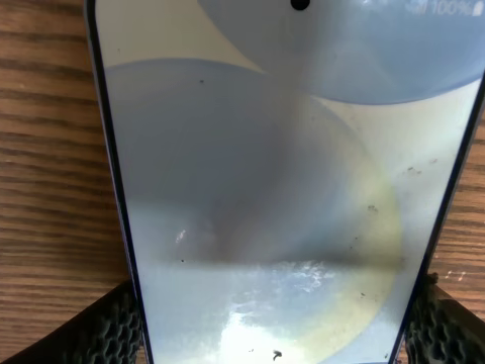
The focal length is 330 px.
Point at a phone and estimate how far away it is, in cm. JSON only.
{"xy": [292, 106], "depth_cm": 6.3}
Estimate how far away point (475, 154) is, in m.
0.08
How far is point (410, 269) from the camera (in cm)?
8.2
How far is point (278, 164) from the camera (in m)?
0.07
